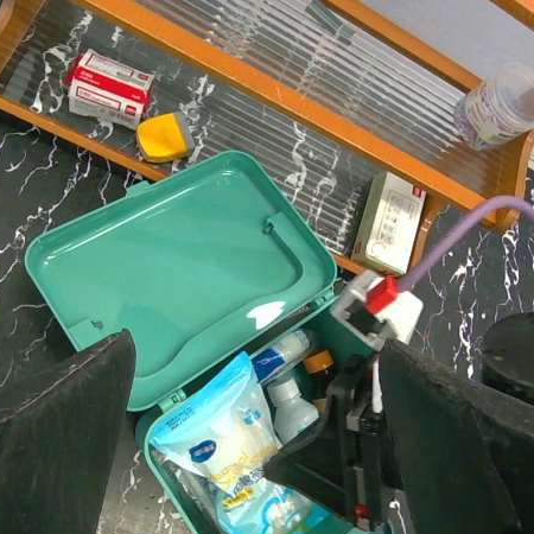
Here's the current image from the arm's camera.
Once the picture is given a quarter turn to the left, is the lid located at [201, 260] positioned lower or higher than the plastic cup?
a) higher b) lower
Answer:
b) lower
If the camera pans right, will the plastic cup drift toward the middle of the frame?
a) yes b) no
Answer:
a) yes
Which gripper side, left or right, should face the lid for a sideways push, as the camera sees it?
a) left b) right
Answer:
a) left
